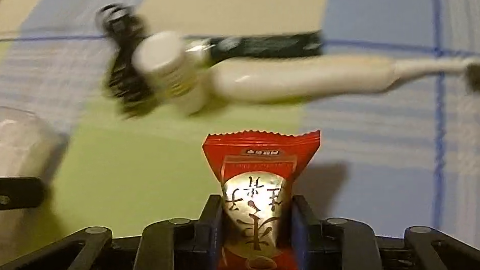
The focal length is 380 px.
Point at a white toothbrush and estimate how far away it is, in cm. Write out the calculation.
Position in the image: (239, 79)
Opposite edges: (359, 55), (360, 92)
Size in pixels = √((360 − 359)² + (92 − 55)²) = 37 px
Physical size ≈ 2.0 cm
Distance from the camera = focal length × physical size / size in pixels = 380 × 2.0 / 37 = 20.5 cm
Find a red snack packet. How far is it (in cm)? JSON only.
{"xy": [256, 166], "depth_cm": 12.4}
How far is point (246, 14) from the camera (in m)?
0.252
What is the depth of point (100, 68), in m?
0.260
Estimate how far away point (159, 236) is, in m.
0.085
